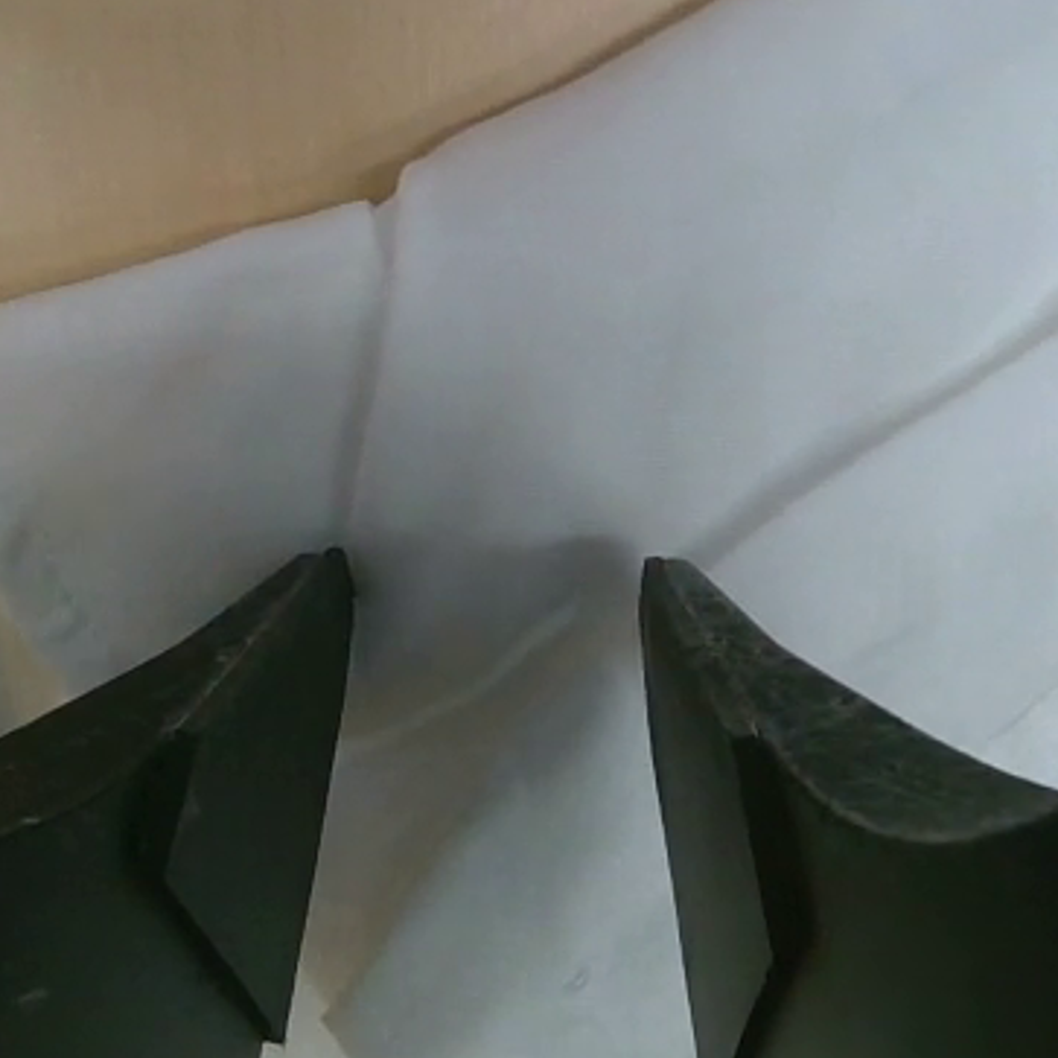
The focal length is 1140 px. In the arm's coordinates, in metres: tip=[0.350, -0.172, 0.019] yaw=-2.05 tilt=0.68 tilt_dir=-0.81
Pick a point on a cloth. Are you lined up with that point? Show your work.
Cloth: at (972, 292)
Going straight down, the gripper lands at: (483, 565)
Error right in the image ≈ 0.068 m
Error up in the image ≈ 0.036 m
Image right, in the arm's axes = (cos(yaw), sin(yaw)) = (cos(-2.05), sin(-2.05)) = (-0.461, -0.887)
Image up, in the arm's axes = (-sin(yaw), cos(yaw)) = (0.887, -0.461)
Move = error right * image right + error up * image up = 0.068 * (-0.461, -0.887) + 0.036 * (0.887, -0.461) = (0.001, -0.077) m
New position = tip + move = (0.350, -0.172) + (0.001, -0.077) = (0.351, -0.249) m
Length of the move = sqrt(0.001^2 + (-0.077)^2) = 0.077 m
Lined up (within 0.02 m)? 0.077 >= 0.02, so no
